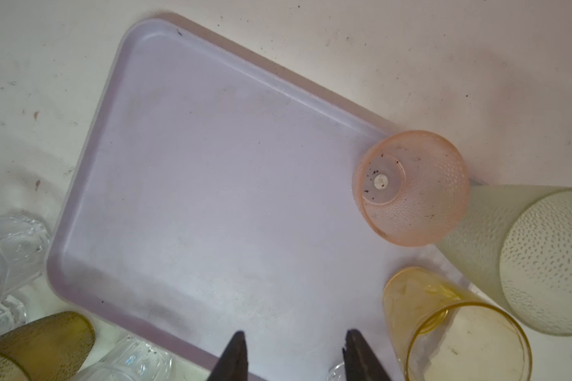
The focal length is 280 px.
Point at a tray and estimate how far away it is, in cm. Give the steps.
Position in the image: (215, 236)
Endpoints: (193, 361), (323, 99)
Apparent size = sqrt((323 - 193)**2 + (361 - 99)**2) = 292 px
Physical size ~ 27.3 cm
Depth = focal length * physical size / apparent size = 280 * 27.3 / 292 = 26.2 cm
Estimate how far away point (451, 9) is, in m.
0.250
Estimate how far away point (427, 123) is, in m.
0.260
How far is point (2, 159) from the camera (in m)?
0.275
